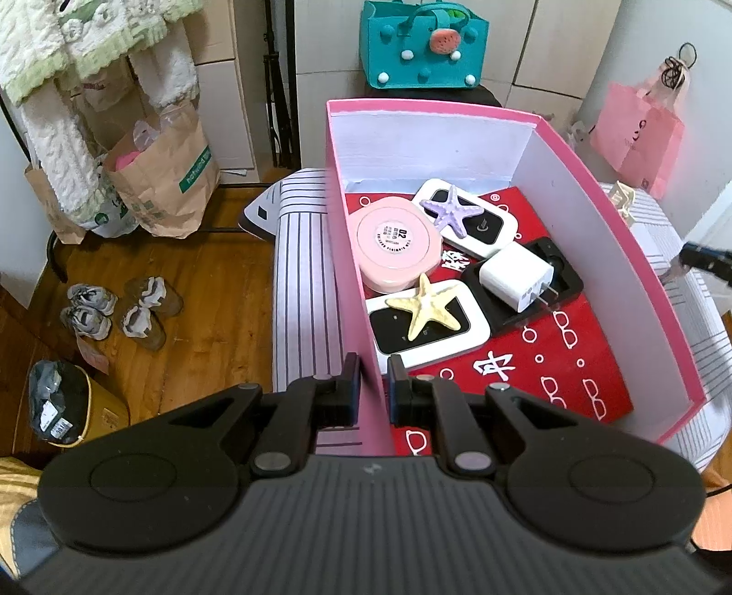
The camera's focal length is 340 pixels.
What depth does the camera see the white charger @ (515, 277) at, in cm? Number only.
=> 23.6
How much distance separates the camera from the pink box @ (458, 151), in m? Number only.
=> 0.304
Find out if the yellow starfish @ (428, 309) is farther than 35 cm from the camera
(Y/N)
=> N
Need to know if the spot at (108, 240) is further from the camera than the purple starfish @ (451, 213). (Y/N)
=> Y
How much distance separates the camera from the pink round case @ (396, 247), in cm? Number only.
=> 26.0
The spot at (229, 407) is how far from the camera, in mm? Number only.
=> 77
